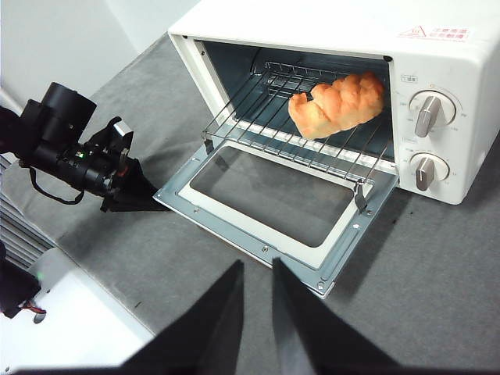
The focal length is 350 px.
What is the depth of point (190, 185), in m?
0.518
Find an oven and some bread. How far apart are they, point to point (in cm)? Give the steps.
Oven: at (291, 197), depth: about 48.3 cm
Bread: at (342, 105), depth: about 38.4 cm
Gap across the image: about 11.3 cm
Depth gap = 48.3 - 38.4 = 9.9 cm
Straight-line distance = sqrt(gap across the image^2 + depth gap^2) = sqrt(11.3^2 + 9.9^2) = 15.0 cm
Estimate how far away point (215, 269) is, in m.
0.450
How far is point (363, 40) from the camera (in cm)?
29.7
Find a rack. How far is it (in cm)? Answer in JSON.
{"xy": [254, 119], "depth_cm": 54.7}
